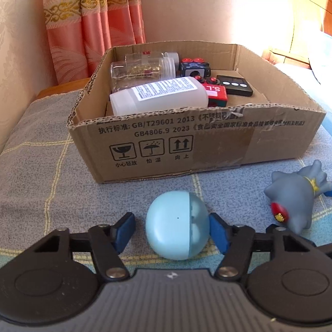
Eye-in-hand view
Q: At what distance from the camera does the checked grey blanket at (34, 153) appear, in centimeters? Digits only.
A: 21.3
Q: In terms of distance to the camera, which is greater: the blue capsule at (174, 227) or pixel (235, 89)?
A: pixel (235, 89)
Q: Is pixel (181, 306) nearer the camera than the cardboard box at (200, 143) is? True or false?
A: True.
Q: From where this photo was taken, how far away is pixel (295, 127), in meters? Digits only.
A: 0.158
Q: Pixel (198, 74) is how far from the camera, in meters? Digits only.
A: 0.290
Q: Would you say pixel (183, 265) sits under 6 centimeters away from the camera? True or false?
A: False.
